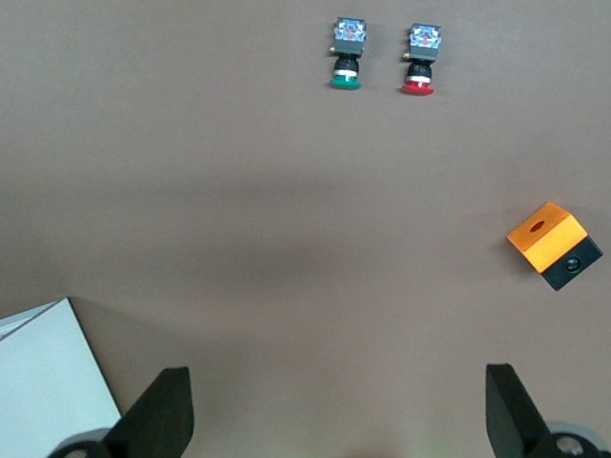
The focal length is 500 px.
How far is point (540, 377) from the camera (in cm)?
69.4
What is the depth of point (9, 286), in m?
0.67
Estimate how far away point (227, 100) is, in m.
0.62
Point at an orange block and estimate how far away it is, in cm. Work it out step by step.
Pixel: (552, 232)
Edge pixels: (524, 255), (571, 215)
Size in pixels = √((571 − 524)² + (255 − 215)²) = 62 px
Real size ≈ 7.1 cm
Distance from the camera = focal length × real size ÷ size in pixels = 500 × 7.1 ÷ 62 = 57.3 cm
